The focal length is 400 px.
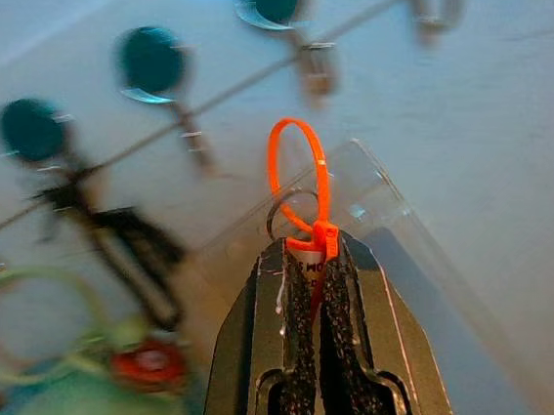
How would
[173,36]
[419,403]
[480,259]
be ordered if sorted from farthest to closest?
1. [480,259]
2. [173,36]
3. [419,403]

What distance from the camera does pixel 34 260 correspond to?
0.126 m

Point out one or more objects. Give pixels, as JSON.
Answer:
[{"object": "clear plastic tag", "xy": [390, 230]}]

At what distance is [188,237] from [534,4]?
0.130 metres

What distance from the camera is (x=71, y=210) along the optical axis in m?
0.125

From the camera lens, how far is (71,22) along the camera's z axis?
0.367 ft

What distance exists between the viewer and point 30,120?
117 mm

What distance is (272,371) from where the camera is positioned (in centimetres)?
6.7

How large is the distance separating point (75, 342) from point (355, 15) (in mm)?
137

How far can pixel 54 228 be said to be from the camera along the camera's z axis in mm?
125

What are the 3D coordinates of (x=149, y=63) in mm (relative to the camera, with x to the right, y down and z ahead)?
(-38, -43, 117)

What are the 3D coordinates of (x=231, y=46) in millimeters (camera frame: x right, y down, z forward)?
(-14, -48, 118)

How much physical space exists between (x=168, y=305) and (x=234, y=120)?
0.214 ft

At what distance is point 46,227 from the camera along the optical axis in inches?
4.91

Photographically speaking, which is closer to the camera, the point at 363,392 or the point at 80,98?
the point at 363,392

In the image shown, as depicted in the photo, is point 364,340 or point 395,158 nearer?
point 364,340

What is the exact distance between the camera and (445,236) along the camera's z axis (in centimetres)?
14.4

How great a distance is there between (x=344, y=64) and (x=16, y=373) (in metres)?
0.148
